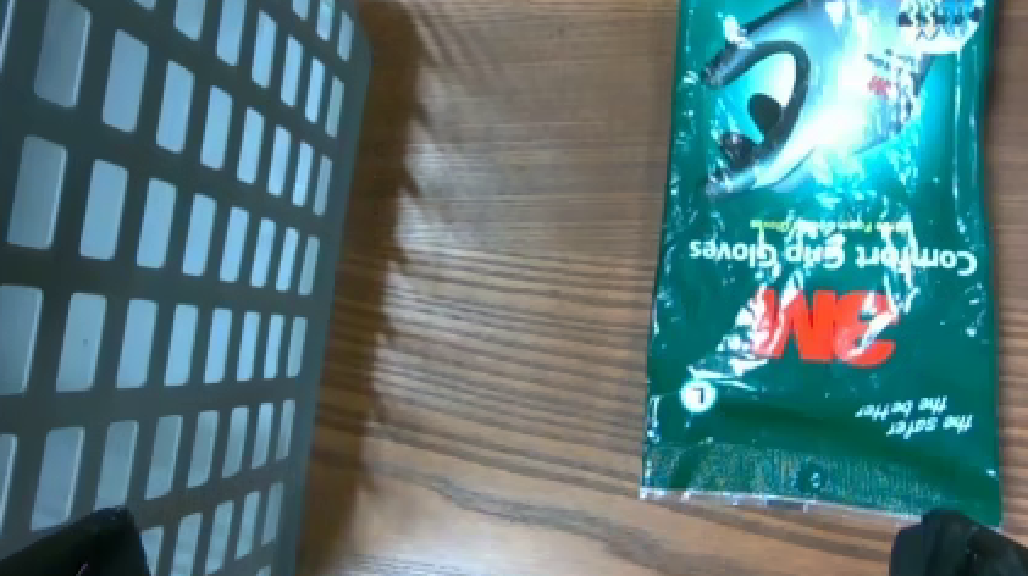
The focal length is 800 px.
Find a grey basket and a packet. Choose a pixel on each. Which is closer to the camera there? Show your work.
Grey basket: at (67, 86), depth ~ 19.7 cm
Packet: at (826, 311), depth ~ 33.1 cm
Compare the depths: 19.7 < 33.1
Closer: grey basket
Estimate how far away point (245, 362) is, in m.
0.30
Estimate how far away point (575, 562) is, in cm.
36.1
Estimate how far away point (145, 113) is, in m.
0.23
